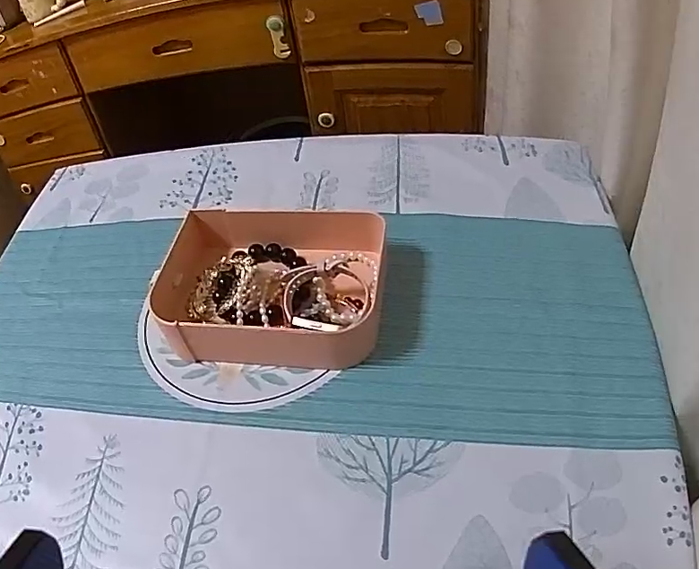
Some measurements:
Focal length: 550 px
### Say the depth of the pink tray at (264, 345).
38.9 cm

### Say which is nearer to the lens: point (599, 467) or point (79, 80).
point (599, 467)

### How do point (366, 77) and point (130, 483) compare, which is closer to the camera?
point (130, 483)

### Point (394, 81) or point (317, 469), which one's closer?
point (317, 469)

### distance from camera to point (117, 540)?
31.9 cm

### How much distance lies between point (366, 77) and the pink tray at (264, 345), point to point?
78.3 cm

